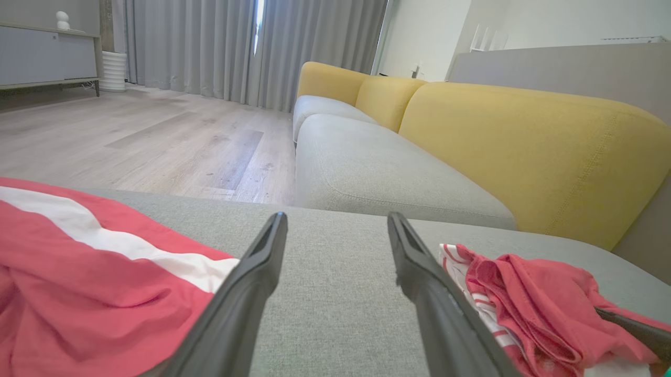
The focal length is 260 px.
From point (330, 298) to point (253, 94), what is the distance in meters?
3.518

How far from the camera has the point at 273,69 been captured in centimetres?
318.0

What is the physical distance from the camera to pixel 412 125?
4.792ft

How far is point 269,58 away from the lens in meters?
3.118

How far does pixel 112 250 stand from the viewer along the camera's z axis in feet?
0.654

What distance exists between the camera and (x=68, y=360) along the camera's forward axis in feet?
0.431

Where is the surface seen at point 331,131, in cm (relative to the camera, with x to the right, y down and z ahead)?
(-1.8, -28.4, 105.7)

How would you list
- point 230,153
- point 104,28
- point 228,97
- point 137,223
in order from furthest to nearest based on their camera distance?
point 228,97 → point 104,28 → point 230,153 → point 137,223

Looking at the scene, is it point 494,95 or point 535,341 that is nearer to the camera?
point 535,341

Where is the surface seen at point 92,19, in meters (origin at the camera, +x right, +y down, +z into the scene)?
(-2.198, -1.639, 2.162)

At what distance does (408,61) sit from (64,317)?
266.6 centimetres

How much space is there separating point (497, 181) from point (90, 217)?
950mm

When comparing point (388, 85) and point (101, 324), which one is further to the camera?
point (388, 85)

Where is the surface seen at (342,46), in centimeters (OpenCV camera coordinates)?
(8.9, -192.3, 318.5)

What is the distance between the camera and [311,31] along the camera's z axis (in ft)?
10.031

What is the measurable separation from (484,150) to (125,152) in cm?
164.4

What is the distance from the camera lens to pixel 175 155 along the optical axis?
1.377 meters

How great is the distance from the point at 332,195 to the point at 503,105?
0.722m

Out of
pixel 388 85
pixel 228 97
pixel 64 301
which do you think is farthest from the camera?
pixel 228 97

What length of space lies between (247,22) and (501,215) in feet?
11.221

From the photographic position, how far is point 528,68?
112.0cm

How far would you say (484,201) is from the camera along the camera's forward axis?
686 mm
